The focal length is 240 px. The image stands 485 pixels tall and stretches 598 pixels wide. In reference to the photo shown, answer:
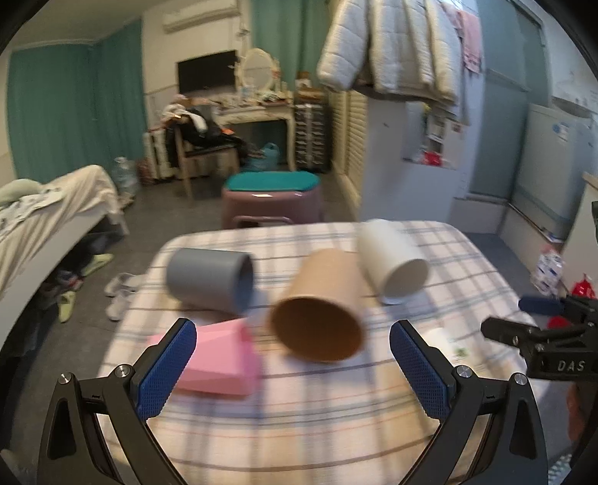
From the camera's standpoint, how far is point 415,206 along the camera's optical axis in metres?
1.27

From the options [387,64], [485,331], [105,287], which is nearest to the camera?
[485,331]

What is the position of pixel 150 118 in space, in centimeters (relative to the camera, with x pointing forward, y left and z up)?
(230.9, 189.4, 164.1)

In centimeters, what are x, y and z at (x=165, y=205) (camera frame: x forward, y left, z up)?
(185.6, 118.4, 34.6)

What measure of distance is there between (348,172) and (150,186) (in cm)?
225.5

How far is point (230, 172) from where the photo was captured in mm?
2468

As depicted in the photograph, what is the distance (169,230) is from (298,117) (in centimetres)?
151.7

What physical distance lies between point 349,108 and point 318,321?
184.3 centimetres

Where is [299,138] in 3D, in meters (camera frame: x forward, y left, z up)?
(2.142, -0.009, 1.015)

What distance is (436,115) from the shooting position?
95.5 cm

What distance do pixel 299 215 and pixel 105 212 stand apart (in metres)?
1.40

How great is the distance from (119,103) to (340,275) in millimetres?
3737

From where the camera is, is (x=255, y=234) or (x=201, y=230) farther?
(x=201, y=230)

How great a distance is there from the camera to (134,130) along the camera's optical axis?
7.832ft

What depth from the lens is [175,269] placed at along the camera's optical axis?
0.804ft

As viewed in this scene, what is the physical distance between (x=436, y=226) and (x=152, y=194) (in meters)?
2.53

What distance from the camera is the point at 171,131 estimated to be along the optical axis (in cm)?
143.6

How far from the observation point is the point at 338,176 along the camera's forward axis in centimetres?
210.0

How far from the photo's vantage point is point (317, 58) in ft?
6.50

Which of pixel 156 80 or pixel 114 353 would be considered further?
pixel 156 80

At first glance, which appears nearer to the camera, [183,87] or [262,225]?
[262,225]

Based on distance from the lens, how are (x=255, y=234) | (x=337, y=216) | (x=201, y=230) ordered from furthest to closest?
(x=337, y=216) → (x=201, y=230) → (x=255, y=234)

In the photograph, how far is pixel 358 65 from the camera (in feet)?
2.41
